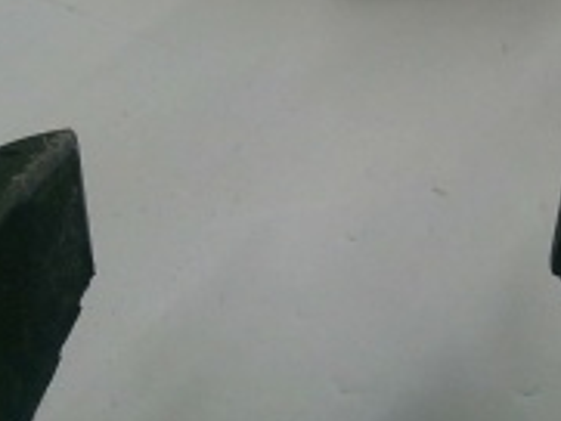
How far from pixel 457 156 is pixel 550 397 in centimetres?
6.9

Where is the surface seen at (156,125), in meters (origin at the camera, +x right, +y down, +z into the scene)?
(-0.040, -0.027, 0.216)

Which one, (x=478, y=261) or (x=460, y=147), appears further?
(x=460, y=147)

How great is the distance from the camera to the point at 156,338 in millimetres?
162

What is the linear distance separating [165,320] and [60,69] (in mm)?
130

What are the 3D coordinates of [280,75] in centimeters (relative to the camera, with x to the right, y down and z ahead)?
(0.0, -4.3, 21.6)

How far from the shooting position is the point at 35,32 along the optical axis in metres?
0.276

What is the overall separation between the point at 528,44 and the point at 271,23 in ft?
0.288

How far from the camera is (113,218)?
0.633 ft

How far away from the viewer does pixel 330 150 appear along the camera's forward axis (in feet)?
0.618

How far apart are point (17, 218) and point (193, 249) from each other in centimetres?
9.2

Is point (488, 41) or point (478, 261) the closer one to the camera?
point (478, 261)

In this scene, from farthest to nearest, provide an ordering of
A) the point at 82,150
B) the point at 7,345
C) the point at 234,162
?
the point at 82,150 > the point at 234,162 > the point at 7,345

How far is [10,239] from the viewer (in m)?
0.084

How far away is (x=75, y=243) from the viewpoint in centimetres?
10.5

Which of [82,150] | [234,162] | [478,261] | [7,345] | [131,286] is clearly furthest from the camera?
[82,150]

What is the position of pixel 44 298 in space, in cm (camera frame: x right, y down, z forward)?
(-3.3, 1.2, 9.4)

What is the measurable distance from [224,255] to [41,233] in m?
0.083

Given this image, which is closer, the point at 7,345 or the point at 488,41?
the point at 7,345

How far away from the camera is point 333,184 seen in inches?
7.09

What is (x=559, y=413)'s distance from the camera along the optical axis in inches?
4.99

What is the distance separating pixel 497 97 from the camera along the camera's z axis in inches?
7.29

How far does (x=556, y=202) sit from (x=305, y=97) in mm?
82
